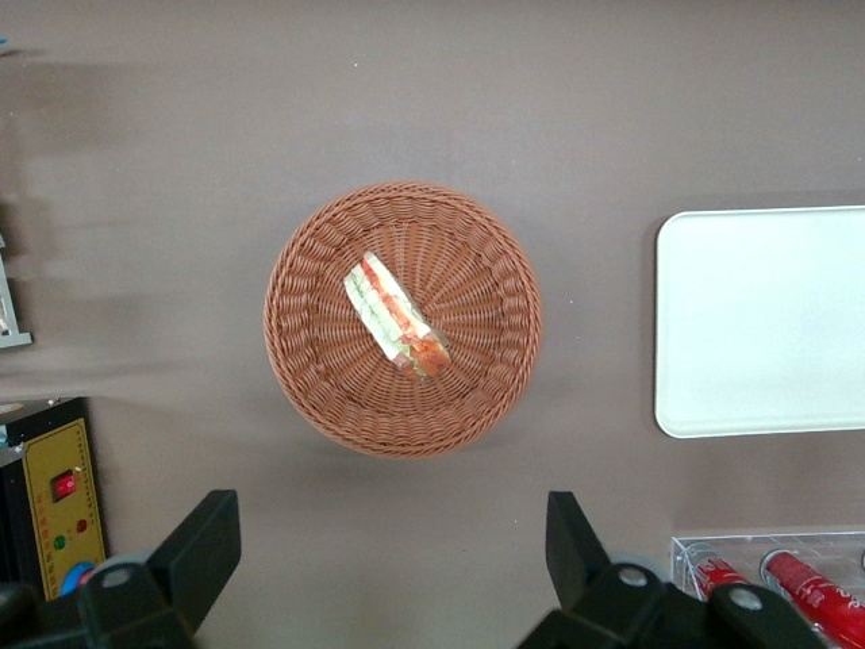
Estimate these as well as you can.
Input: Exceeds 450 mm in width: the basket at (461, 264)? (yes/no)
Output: no
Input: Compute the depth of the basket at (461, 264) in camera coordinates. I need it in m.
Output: It's 0.590 m away.
